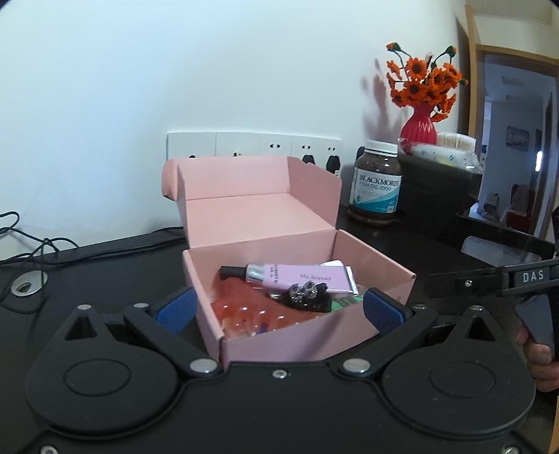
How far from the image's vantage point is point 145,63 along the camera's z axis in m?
0.309

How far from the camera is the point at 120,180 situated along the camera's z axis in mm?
347

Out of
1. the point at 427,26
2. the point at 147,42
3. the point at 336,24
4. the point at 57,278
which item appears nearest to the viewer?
the point at 57,278

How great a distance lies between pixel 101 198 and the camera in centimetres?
33.5

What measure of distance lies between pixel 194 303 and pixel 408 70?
67.4cm

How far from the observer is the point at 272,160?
14.49 inches

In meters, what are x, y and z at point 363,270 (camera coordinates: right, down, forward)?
(0.088, 0.044, 0.262)

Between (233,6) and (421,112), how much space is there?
0.560m

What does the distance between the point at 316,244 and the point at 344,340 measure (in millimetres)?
125

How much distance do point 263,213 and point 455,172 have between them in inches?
15.66

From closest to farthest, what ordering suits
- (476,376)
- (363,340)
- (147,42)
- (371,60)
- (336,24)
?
1. (476,376)
2. (363,340)
3. (147,42)
4. (336,24)
5. (371,60)

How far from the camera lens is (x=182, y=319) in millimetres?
115

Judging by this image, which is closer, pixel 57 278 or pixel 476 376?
pixel 476 376

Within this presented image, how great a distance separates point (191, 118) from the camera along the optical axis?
391 millimetres

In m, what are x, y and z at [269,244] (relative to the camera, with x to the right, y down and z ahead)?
(-0.011, 0.017, 0.263)

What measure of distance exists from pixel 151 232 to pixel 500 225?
68.2 cm

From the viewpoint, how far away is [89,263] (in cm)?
28.1

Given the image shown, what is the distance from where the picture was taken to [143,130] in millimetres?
348

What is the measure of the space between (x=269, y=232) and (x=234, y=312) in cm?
10.1

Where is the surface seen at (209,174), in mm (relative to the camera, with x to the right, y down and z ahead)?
(-91, -70, 327)

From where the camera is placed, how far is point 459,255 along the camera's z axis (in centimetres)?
39.2

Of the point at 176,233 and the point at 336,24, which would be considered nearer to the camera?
the point at 176,233

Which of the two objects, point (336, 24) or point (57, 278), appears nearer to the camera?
point (57, 278)
